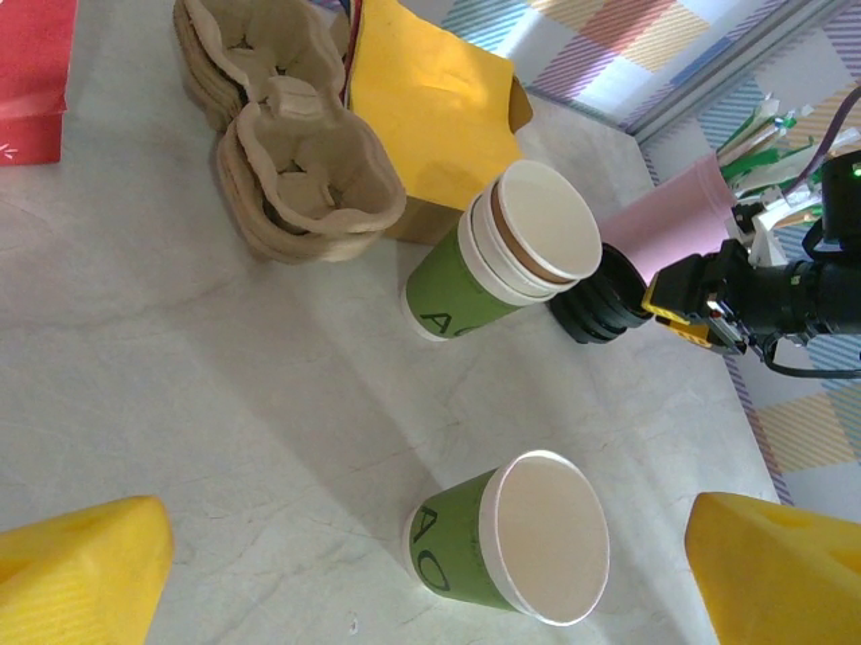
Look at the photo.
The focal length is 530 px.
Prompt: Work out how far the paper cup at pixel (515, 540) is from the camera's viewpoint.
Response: 32.4 centimeters

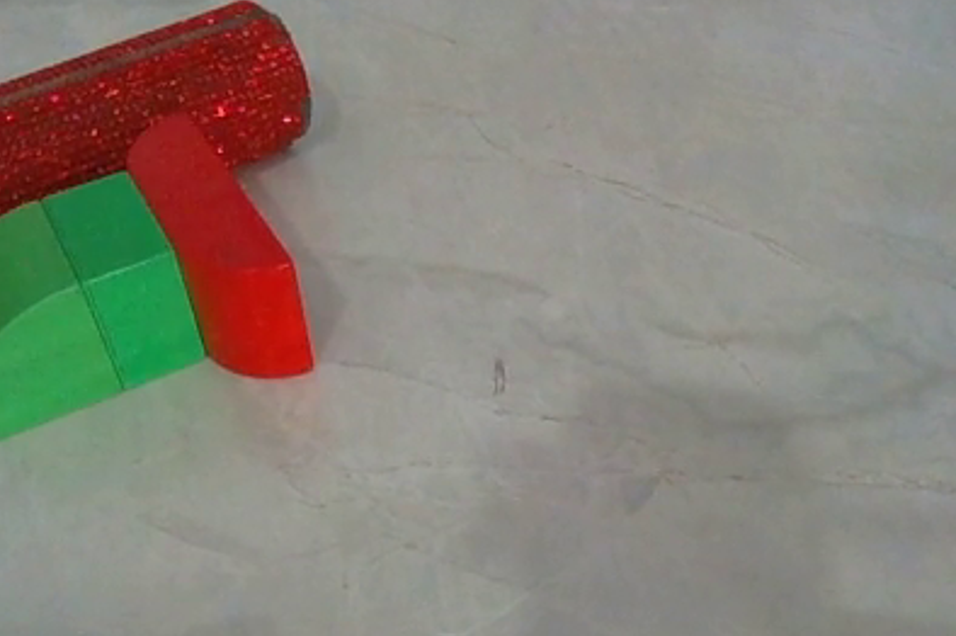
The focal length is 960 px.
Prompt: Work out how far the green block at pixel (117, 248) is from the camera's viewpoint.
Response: 19.1 centimeters

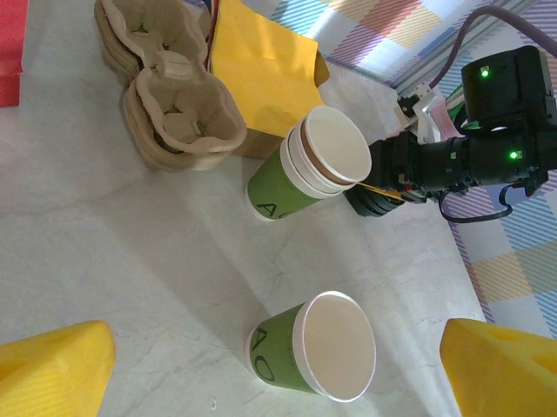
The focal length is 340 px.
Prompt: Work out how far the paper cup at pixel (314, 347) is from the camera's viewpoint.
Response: 32.9 centimeters

